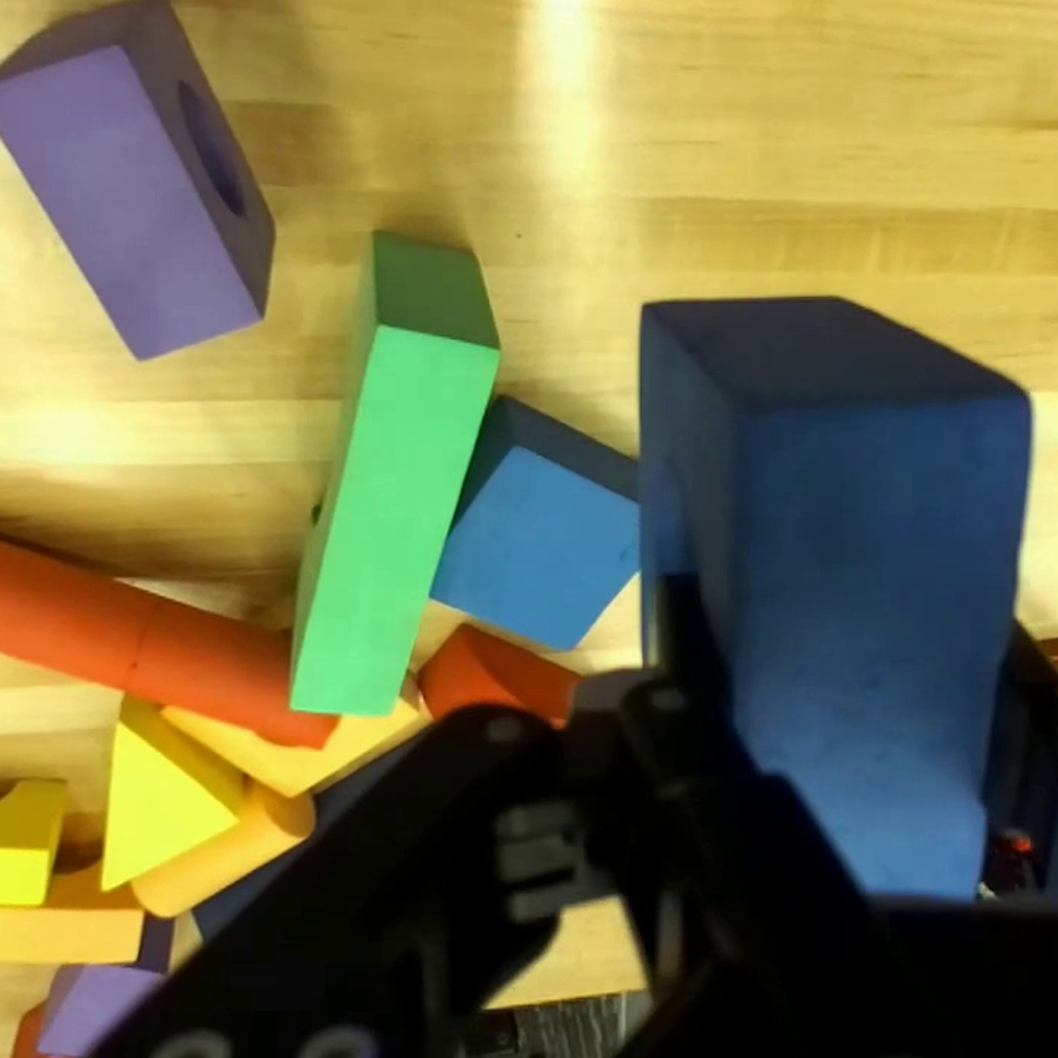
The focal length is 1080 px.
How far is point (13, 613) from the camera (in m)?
0.373
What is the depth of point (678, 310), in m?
0.186
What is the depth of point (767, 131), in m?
0.369
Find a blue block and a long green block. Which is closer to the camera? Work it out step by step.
Blue block: at (836, 438), depth ≈ 12.6 cm
Long green block: at (418, 394), depth ≈ 31.6 cm
Comparison: 12.6 < 31.6
Closer: blue block
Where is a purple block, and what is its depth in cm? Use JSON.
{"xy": [97, 100], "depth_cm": 25.4}
